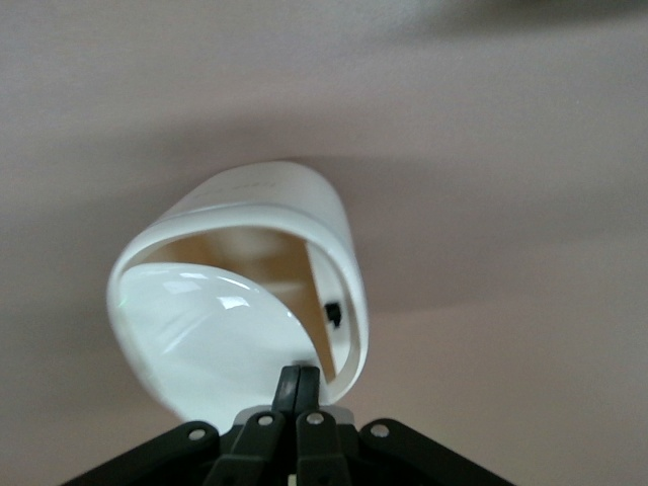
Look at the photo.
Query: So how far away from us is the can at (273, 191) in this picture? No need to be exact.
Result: 22 centimetres.
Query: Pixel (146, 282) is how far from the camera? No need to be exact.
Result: 19 centimetres.
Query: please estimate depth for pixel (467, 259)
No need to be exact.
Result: 34 centimetres.
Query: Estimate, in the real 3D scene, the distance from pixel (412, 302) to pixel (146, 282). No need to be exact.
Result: 24 centimetres.
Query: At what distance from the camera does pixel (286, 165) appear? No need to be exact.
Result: 29 centimetres.
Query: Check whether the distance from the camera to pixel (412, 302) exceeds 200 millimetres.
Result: Yes.
